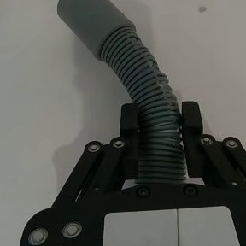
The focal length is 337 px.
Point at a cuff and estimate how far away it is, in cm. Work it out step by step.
Location: (88, 13)
Endpoints: (75, 33), (110, 1)
Size in the image = sqrt((110 - 75)**2 + (33 - 1)**2) = 47 px
True size ~ 2.5 cm
Depth = focal length * true size / size in the image = 337 * 2.5 / 47 = 17.9 cm
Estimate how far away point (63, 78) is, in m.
0.176
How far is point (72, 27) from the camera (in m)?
0.178
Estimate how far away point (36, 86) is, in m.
0.174
